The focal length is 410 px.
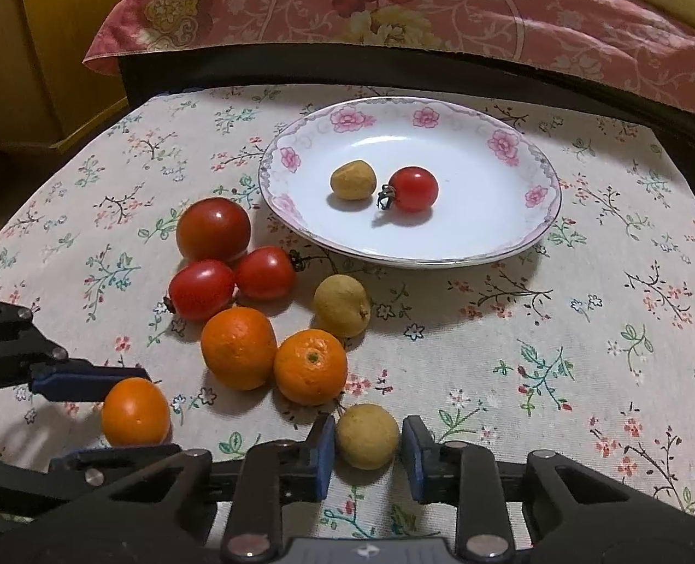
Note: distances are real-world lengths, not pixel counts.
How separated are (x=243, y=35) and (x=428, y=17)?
0.630ft

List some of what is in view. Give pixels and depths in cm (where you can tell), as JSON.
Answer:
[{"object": "plate", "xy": [500, 245]}, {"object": "small tan fruit", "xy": [366, 434], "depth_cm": 13.6}]

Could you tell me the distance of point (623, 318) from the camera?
0.20 meters

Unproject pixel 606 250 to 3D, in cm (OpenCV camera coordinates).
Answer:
(17.0, -2.6, 23.2)

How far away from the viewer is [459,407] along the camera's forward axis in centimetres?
17.0

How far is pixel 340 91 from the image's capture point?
14.52 inches

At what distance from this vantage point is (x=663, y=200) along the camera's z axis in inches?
10.53

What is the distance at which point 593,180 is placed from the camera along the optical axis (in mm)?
282

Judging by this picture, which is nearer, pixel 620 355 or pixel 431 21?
pixel 620 355

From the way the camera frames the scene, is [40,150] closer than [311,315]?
No

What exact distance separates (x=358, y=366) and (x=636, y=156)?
320 millimetres

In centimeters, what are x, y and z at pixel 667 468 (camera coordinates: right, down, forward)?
(15.5, 8.5, 13.6)

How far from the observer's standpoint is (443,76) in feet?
1.11

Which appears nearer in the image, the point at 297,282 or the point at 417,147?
the point at 297,282

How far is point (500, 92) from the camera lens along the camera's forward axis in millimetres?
327

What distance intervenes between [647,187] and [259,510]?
37.2 centimetres

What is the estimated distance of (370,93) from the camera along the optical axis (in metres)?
0.36

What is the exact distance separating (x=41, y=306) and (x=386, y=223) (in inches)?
9.17
